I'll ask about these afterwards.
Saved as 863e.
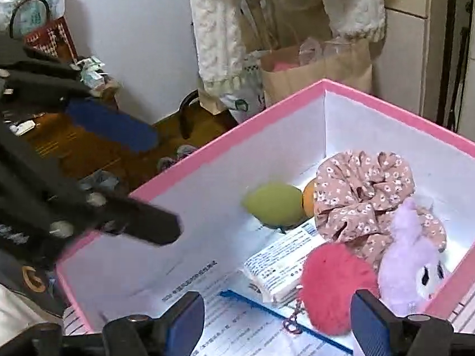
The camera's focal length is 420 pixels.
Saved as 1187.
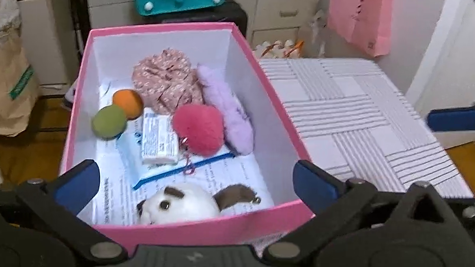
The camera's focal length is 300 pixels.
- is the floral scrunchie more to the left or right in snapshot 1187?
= left
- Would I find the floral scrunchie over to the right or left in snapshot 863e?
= right
